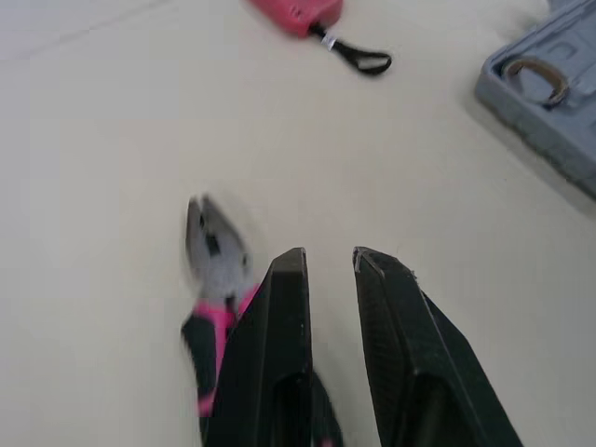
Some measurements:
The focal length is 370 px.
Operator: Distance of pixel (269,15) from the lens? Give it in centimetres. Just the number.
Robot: 26.3
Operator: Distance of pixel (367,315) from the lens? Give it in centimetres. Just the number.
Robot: 8.3
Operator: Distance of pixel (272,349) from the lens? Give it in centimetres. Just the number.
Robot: 6.1
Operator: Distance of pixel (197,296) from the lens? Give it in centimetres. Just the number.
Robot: 17.9
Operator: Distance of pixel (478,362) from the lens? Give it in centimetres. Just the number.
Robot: 6.2
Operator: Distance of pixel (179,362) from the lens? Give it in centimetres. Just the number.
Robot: 16.5
